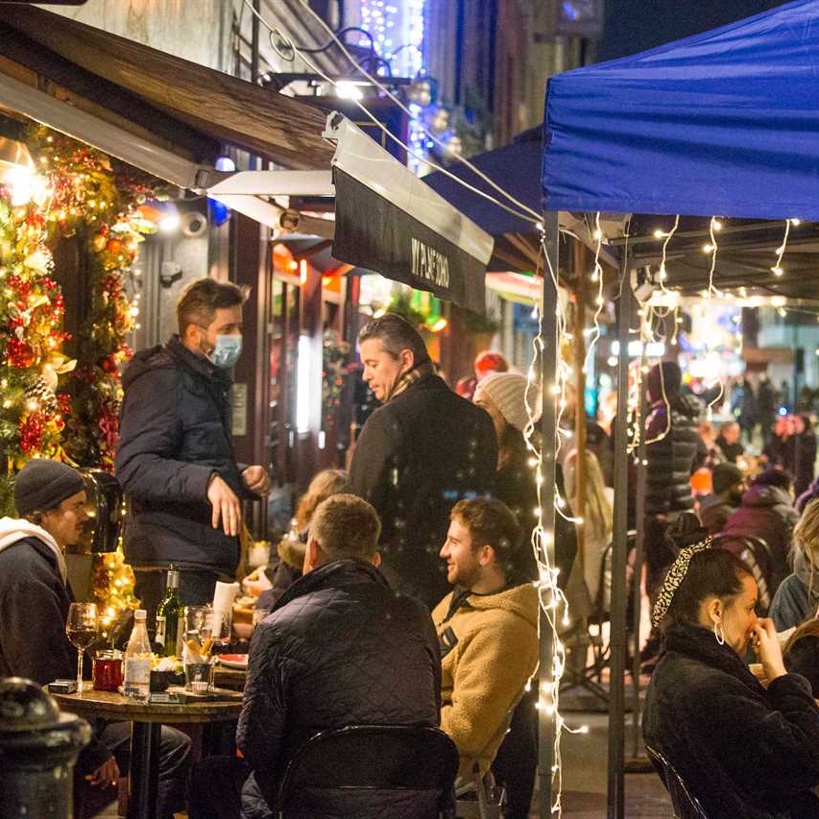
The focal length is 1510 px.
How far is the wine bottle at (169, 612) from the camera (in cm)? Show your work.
Edges: (173, 568), (165, 657)
Physical span ≈ 35.5 cm
Apparent span = √((173 − 165)² + (657 − 568)²) = 89 px
Depth = focal length × physical span ÷ apparent span = 1510 × 35.5 ÷ 89 = 602.3 cm
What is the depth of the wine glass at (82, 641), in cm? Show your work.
Edges: (84, 602), (80, 692)
Physical span ≈ 32.1 cm
Apparent span = √((84 − 80)² + (692 − 602)²) = 90 px
Depth = focal length × physical span ÷ apparent span = 1510 × 32.1 ÷ 90 = 538.6 cm
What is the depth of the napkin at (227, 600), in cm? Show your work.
Edges: (232, 582), (226, 619)
Physical span ≈ 15.6 cm
Apparent span = √((232 − 226)² + (619 − 582)²) = 37 px
Depth = focal length × physical span ÷ apparent span = 1510 × 15.6 ÷ 37 = 636.6 cm
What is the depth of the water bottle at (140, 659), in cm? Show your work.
Edges: (141, 609), (134, 697)
Physical span ≈ 31.9 cm
Apparent span = √((141 − 134)² + (697 − 609)²) = 88 px
Depth = focal length × physical span ÷ apparent span = 1510 × 31.9 ÷ 88 = 547.4 cm
